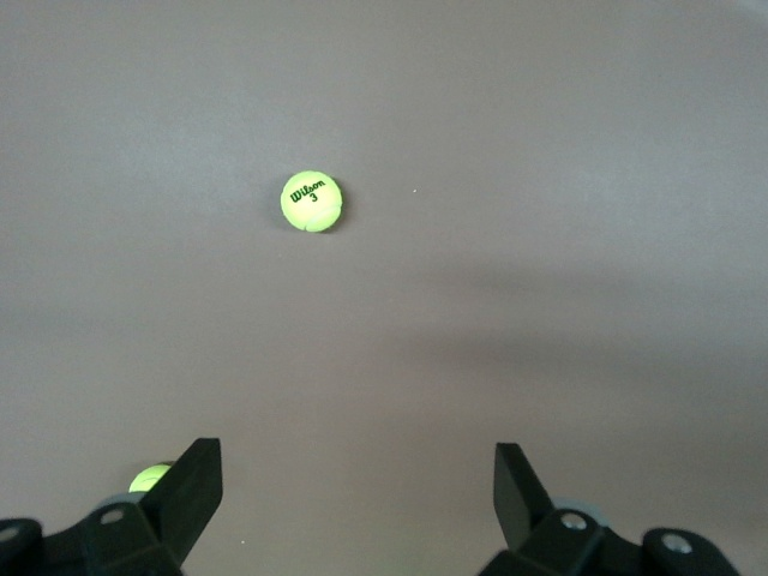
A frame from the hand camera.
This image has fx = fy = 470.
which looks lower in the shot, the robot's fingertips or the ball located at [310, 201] the robot's fingertips
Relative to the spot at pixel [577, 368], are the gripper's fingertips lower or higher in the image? lower
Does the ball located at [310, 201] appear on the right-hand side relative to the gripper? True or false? false
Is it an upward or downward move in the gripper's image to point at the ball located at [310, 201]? up
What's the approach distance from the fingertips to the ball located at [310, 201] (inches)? 14.0
